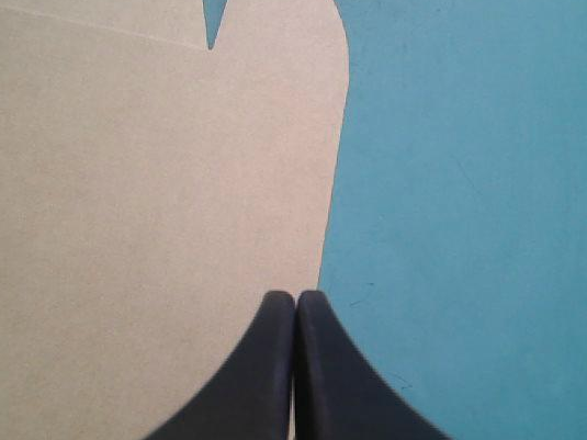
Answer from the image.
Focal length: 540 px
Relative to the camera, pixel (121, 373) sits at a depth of 31.8 cm.
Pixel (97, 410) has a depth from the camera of 31.2 cm.
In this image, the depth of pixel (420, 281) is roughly 35.7 cm.
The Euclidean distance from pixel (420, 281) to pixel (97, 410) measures 20.9 cm.
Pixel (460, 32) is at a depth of 40.8 cm.
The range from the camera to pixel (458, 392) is 34.4 cm.
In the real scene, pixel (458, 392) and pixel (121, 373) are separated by 20.2 cm, point to point.
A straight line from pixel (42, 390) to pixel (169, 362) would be 7.0 cm long.
